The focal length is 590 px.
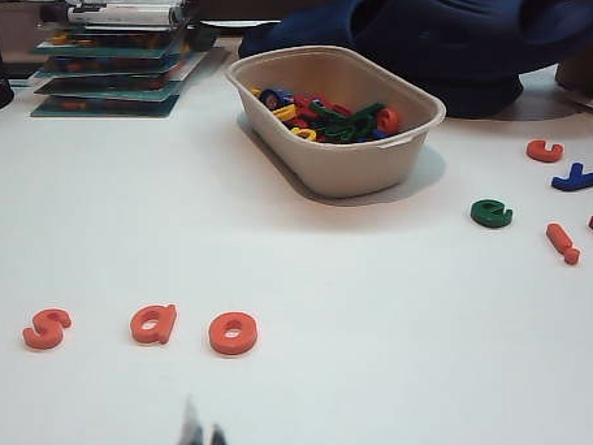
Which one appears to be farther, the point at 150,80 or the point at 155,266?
the point at 150,80

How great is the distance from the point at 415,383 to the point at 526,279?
0.10 metres

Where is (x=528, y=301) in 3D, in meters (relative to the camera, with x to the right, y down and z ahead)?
(0.121, 0.041, 0.319)

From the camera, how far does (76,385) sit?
0.28 metres

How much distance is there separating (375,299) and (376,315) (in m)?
0.01

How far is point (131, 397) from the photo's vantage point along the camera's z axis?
0.27 meters

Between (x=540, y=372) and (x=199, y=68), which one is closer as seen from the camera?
(x=540, y=372)

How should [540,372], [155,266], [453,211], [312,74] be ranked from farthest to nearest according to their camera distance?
[312,74] → [453,211] → [155,266] → [540,372]

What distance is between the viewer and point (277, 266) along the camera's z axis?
346mm

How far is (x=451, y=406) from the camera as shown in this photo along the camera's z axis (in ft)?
0.87

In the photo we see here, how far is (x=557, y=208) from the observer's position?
390 millimetres

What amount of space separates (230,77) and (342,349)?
0.26 metres

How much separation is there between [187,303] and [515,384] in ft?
0.55

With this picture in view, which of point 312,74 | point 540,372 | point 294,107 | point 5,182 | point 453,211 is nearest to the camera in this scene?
point 540,372

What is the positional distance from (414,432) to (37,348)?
187 mm

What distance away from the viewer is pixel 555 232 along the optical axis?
1.179 feet

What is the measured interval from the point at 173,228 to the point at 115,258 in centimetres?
4.4

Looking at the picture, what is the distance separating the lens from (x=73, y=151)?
47.3 centimetres

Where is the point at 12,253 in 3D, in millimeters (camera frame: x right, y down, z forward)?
(-178, 19, 362)

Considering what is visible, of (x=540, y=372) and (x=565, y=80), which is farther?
(x=565, y=80)

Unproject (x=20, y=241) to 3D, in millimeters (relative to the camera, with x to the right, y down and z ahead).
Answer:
(-178, 12, 372)

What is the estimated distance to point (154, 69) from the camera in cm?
54.0

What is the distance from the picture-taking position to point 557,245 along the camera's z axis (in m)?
0.35
